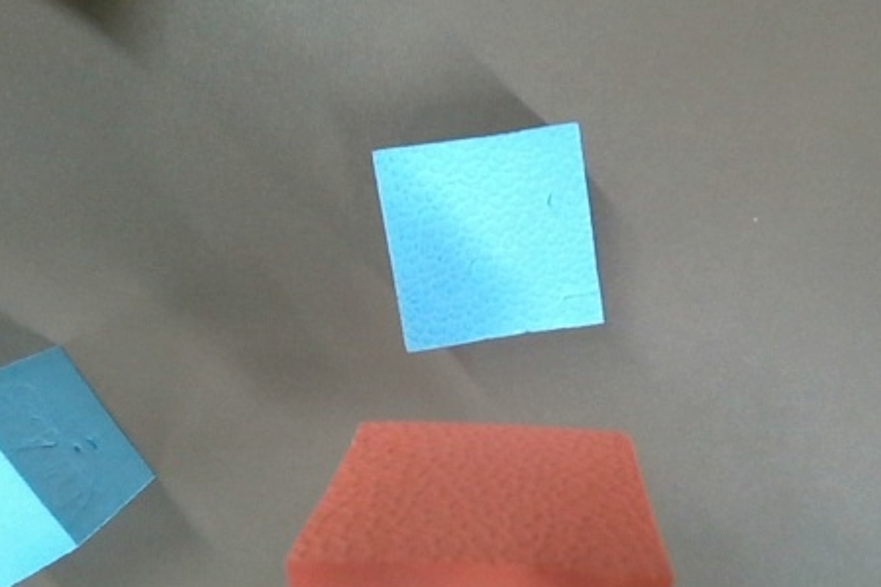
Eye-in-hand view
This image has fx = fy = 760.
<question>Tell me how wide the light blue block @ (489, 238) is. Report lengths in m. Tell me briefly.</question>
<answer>roughly 0.060m</answer>
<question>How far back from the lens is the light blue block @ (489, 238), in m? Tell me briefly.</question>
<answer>Approximately 0.220m.</answer>
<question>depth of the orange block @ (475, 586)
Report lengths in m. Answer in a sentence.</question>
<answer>The camera is 0.115m from the orange block @ (475, 586).</answer>
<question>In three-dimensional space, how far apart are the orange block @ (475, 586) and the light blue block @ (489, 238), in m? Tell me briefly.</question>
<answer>Somewhere around 0.124m.</answer>
